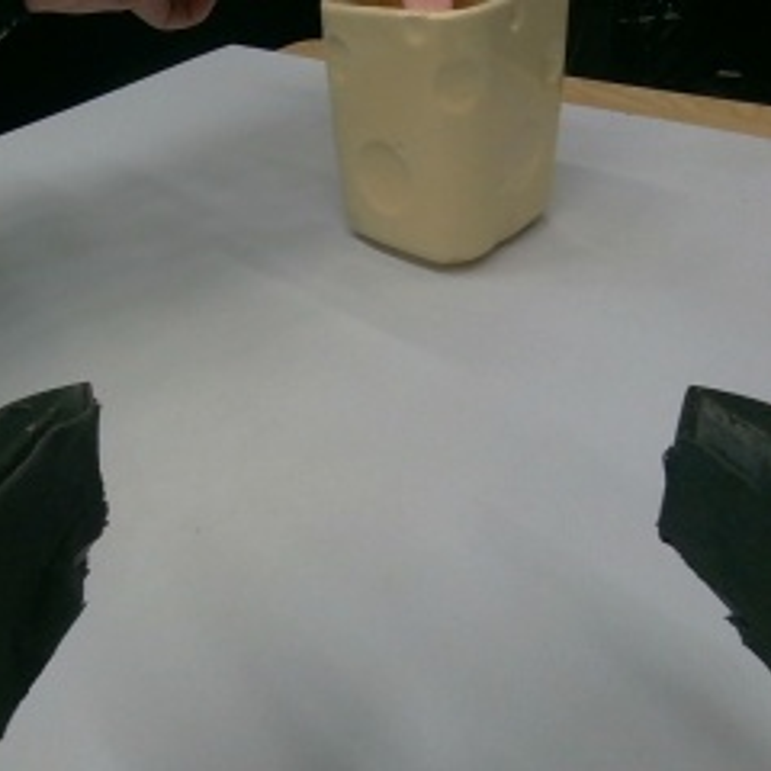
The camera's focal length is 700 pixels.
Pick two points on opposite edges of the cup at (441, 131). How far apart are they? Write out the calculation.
Real size ~ 9.6 cm
Opposite edges: (335, 131), (557, 131)
Size in the image = 557 - 335 = 222 px
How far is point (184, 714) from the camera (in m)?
0.181
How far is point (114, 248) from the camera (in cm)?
38.1
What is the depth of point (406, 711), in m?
0.173
